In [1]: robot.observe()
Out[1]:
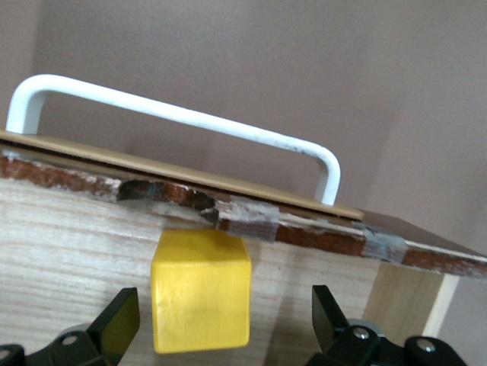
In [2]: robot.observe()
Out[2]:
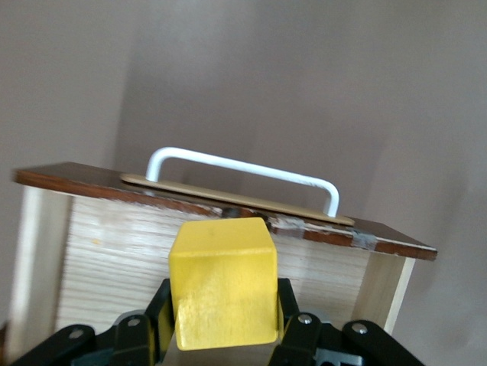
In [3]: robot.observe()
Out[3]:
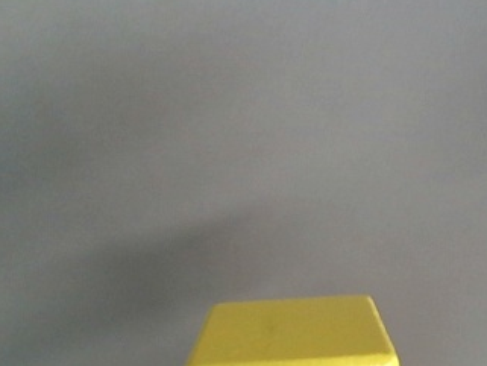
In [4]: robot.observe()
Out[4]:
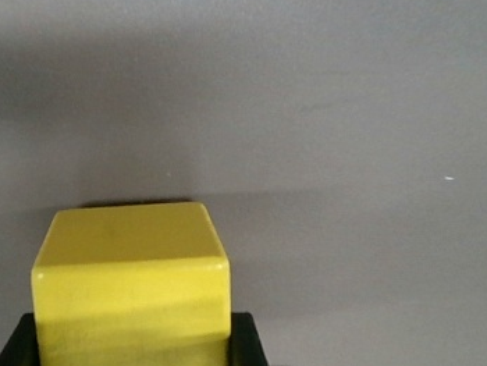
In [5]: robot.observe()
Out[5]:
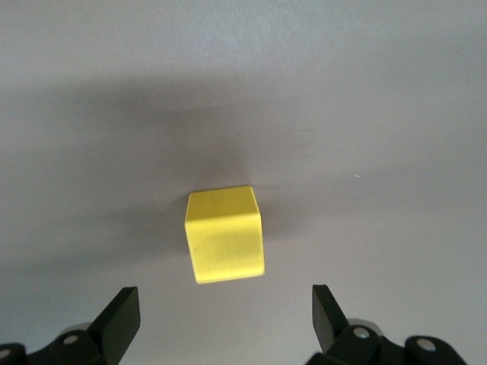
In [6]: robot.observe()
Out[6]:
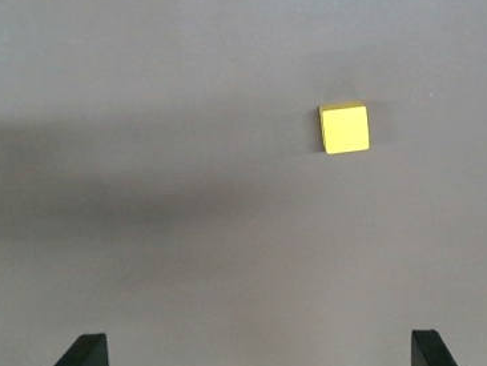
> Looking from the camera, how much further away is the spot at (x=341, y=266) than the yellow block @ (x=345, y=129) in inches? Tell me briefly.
About 4.0 in.
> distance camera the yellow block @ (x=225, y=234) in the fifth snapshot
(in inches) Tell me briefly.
Somewhere near 7.4 in.
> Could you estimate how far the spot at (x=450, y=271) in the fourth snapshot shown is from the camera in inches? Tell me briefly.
Somewhere near 8.5 in.
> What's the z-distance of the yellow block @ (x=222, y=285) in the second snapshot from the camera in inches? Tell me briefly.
About 5.2 in.
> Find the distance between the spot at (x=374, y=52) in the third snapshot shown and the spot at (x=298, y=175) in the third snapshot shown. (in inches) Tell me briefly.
My estimate is 3.1 in.
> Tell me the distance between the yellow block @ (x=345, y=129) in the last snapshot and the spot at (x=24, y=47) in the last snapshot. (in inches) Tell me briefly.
Roughly 15.2 in in a straight line.
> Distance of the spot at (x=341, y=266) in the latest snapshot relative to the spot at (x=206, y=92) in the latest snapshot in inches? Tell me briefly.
It comes to 11.1 in.
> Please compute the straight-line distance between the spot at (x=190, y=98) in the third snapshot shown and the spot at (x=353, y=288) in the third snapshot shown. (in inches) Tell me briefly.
Around 6.0 in.
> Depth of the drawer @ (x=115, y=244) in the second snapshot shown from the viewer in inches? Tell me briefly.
I'd say 10.9 in.
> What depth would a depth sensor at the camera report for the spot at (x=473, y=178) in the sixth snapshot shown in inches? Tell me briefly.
24.4 in.
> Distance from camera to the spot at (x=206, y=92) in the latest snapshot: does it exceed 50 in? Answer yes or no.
no
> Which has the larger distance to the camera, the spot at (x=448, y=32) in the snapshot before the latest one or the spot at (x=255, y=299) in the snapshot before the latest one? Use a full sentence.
The spot at (x=255, y=299) in the snapshot before the latest one is the more distant one.
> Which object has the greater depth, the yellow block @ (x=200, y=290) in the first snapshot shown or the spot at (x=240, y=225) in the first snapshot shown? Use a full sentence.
The yellow block @ (x=200, y=290) in the first snapshot shown is further.
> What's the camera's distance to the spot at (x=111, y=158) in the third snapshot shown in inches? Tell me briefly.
Roughly 12.9 in.
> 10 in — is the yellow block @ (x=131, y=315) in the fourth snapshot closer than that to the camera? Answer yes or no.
yes
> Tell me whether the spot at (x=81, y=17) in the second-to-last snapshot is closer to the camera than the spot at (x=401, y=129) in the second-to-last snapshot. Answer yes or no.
yes
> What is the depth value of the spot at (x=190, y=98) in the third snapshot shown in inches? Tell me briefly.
Approximately 12.5 in.
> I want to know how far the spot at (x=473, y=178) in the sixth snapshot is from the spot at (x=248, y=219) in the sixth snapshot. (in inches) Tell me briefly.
It's about 11.3 in.
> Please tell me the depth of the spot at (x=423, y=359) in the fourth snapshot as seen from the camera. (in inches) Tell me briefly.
That's 8.9 in.
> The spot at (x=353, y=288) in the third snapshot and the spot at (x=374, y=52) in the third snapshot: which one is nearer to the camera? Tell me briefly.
Going with the spot at (x=374, y=52) in the third snapshot.
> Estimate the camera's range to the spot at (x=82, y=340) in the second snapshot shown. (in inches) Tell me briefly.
I'd estimate 4.0 in.
